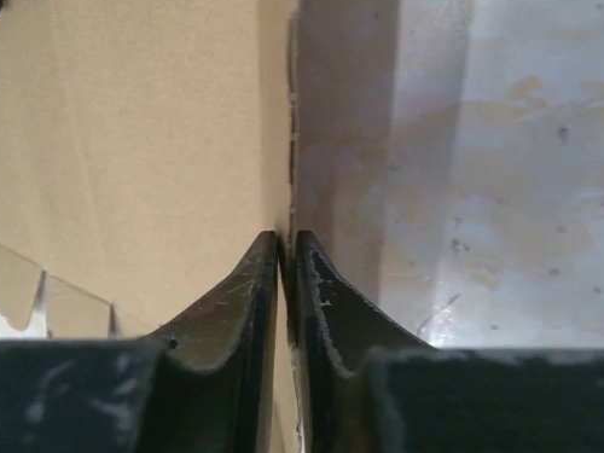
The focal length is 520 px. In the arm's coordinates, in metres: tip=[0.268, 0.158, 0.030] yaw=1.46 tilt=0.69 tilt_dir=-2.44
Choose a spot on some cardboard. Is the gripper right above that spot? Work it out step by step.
Cardboard: at (140, 93)
Spot straight below the gripper: (316, 215)
Offset right in the image ≈ -0.067 m
Offset up in the image ≈ 0.030 m
Image right, in the arm's axes = (cos(yaw), sin(yaw)) = (cos(1.46), sin(1.46)) = (0.111, 0.994)
Image up, in the arm's axes = (-sin(yaw), cos(yaw)) = (-0.994, 0.111)
Move = offset right · image right + offset up · image up = -0.067 · (0.111, 0.994) + 0.030 · (-0.994, 0.111) = (-0.037, -0.063) m
Goal = tip + move = (0.268, 0.158) + (-0.037, -0.063) = (0.231, 0.095) m
Distance to move = √((-0.037)² + (-0.063)²) = 0.073 m
Lined up (within 0.02 m)? 0.073 ≥ 0.02, so no
